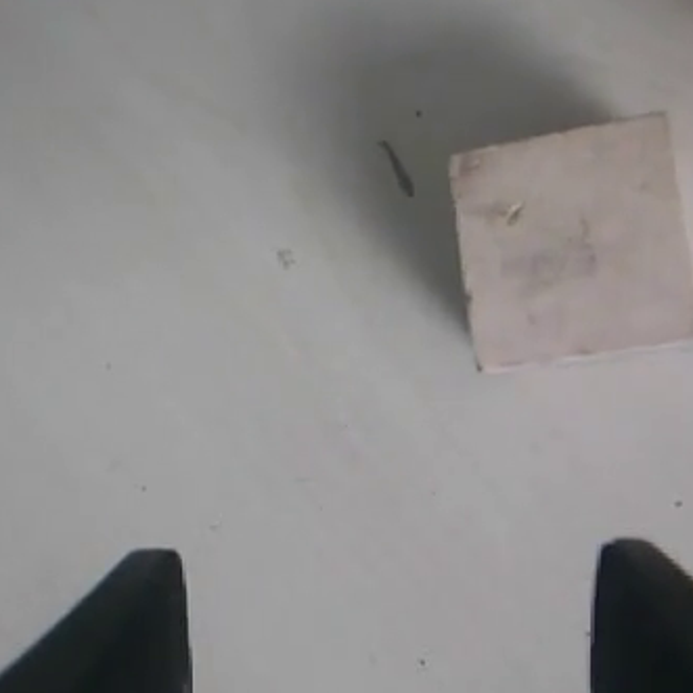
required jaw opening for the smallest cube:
0.039 m
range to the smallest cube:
0.179 m
